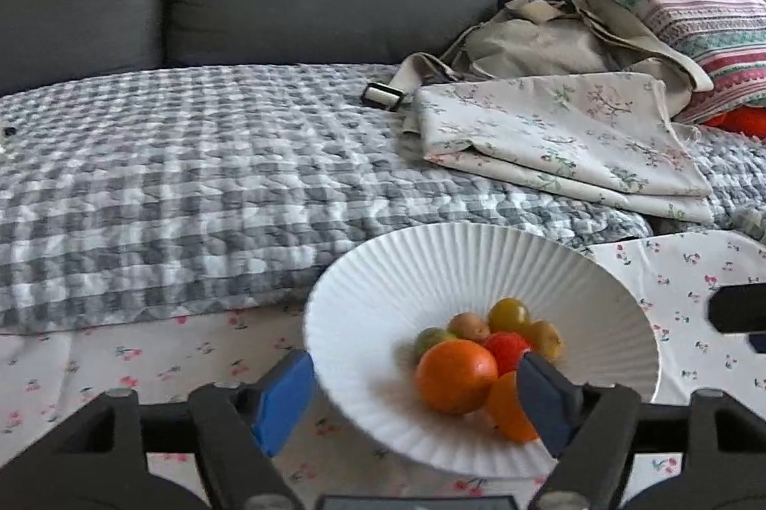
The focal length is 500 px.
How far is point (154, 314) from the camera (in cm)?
31.1
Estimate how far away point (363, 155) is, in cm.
43.2
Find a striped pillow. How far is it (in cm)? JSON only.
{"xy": [755, 59], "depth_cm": 54.4}
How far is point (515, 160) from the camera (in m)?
0.428
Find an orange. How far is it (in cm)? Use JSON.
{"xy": [457, 371], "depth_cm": 24.9}
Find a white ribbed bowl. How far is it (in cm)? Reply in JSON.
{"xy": [405, 280], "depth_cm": 34.4}
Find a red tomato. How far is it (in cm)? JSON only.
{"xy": [506, 347], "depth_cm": 28.3}
